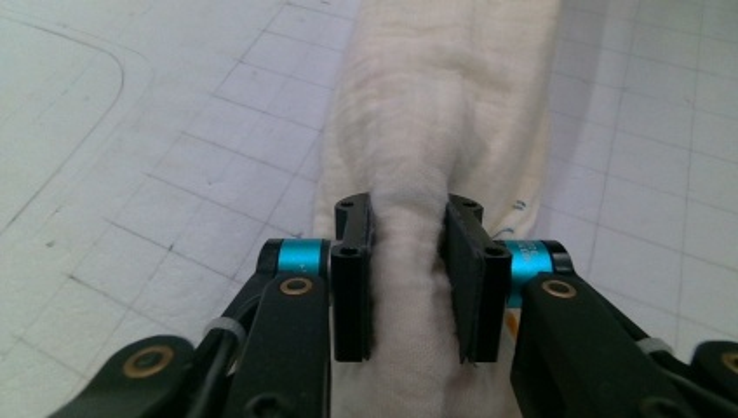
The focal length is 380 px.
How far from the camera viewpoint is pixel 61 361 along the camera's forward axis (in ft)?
0.341

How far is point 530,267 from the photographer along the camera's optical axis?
7.6 cm

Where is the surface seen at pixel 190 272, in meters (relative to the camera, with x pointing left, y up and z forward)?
(0.054, -0.019, 0.114)

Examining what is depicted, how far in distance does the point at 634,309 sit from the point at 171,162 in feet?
0.501

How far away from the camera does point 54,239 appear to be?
0.121 m

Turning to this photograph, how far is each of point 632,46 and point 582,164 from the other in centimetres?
6.4

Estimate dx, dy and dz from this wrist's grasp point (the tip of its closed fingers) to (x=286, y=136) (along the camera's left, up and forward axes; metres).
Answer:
(0.039, 0.033, 0.022)

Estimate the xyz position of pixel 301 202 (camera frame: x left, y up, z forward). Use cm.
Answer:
(2.2, 0.2, 12.2)

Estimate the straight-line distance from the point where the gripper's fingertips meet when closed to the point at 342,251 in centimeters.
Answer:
4.1

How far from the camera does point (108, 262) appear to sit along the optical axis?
0.117 m

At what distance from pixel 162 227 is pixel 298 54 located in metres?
0.085

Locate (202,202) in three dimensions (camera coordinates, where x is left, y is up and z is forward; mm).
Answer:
(55, 2, 125)

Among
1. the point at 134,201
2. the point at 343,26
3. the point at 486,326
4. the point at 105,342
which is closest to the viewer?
the point at 486,326

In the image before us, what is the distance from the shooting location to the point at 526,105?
4.67 inches

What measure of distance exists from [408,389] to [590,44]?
0.486ft

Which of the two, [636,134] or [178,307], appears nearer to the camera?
[178,307]

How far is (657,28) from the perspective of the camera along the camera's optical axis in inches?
5.99

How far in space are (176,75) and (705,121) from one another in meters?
0.198

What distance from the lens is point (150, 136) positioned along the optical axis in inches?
5.44

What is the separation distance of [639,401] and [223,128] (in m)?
0.138

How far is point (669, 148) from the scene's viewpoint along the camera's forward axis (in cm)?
12.7

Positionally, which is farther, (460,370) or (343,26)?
(343,26)

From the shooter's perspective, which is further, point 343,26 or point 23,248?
point 343,26

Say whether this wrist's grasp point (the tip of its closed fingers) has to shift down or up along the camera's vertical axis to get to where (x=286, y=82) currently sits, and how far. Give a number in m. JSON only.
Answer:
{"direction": "up", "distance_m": 0.057}

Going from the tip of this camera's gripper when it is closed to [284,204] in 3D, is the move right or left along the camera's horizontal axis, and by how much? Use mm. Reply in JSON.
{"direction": "left", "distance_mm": 37}

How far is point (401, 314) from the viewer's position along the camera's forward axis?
0.279 feet

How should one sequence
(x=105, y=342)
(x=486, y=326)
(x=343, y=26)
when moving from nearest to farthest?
1. (x=486, y=326)
2. (x=105, y=342)
3. (x=343, y=26)
